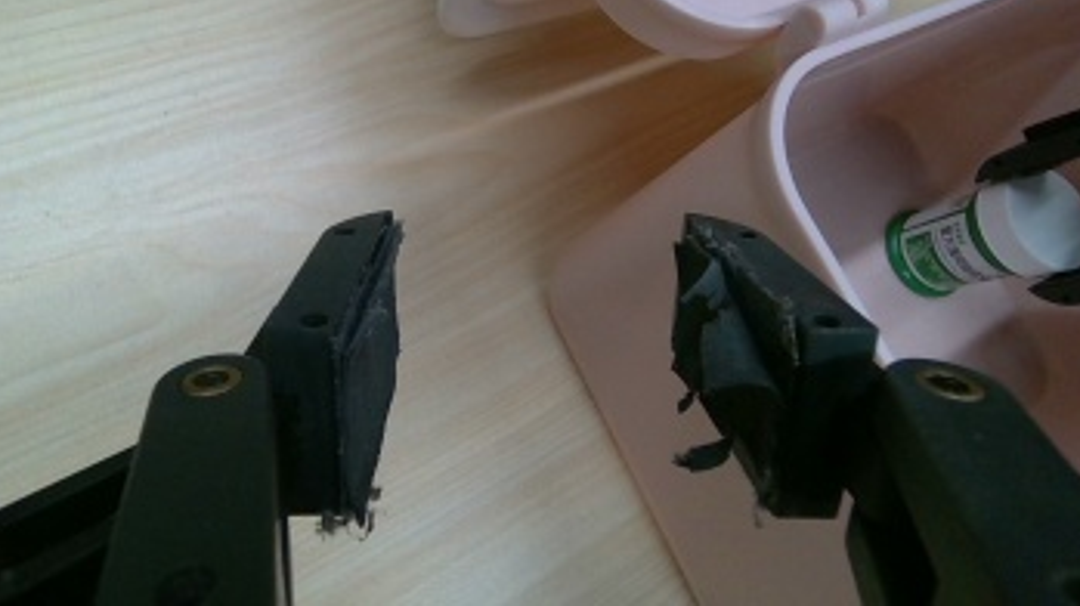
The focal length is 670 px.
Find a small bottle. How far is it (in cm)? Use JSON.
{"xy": [1013, 230], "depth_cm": 23.7}
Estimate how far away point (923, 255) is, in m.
0.273
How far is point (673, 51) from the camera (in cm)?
14.5
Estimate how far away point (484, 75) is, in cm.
25.7
